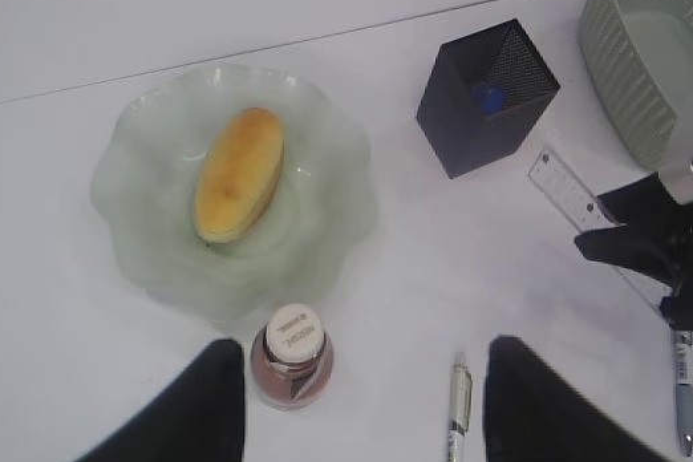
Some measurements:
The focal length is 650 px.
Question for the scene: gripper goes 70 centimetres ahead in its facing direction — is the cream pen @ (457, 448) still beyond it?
no
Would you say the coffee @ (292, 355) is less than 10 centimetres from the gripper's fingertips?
no
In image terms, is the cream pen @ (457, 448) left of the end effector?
no
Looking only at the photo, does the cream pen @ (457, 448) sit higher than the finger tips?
no
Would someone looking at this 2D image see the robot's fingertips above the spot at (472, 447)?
yes
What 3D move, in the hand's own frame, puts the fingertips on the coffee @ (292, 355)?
left by 3.7 centimetres / down by 12.8 centimetres / forward by 20.4 centimetres
